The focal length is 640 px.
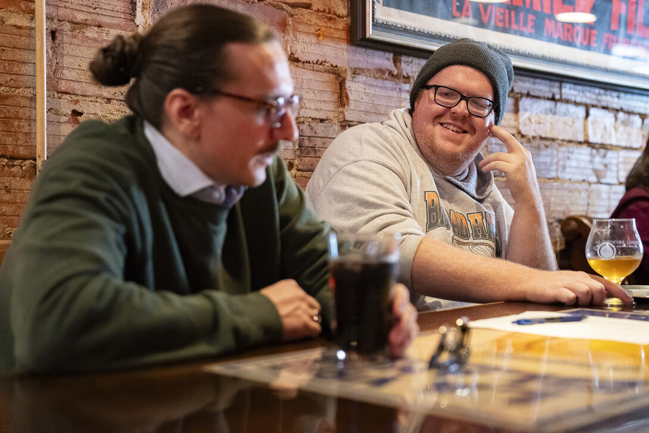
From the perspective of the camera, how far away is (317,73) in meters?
2.27

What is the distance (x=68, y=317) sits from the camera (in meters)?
0.78

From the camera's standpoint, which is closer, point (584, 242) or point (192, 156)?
point (192, 156)

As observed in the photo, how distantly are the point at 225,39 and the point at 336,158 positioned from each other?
885mm

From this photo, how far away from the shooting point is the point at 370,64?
239cm

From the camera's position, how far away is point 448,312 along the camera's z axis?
1.23 m

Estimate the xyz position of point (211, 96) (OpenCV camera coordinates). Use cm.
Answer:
(-18, -19, 103)

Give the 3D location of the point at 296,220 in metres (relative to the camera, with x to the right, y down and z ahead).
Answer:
(-0.06, 0.01, 1.29)

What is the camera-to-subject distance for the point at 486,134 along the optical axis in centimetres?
207

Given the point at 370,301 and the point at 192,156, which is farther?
the point at 192,156

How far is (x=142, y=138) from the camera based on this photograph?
1.07 meters

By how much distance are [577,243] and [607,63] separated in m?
0.94

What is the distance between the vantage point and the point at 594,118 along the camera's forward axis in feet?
10.5

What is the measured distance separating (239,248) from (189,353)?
0.37 meters

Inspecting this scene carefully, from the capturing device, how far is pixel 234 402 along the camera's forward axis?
0.64 meters

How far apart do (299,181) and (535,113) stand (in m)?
1.31

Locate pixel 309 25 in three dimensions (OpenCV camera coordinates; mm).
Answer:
(-53, -668, 2240)

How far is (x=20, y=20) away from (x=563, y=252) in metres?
2.43

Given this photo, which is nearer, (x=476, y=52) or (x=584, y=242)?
(x=476, y=52)

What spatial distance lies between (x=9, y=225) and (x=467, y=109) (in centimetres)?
138

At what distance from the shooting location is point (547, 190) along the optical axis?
3.01 m

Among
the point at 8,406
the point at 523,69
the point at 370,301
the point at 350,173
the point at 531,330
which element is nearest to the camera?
the point at 8,406

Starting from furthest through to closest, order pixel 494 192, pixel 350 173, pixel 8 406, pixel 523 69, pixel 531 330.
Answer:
pixel 523 69
pixel 494 192
pixel 350 173
pixel 531 330
pixel 8 406
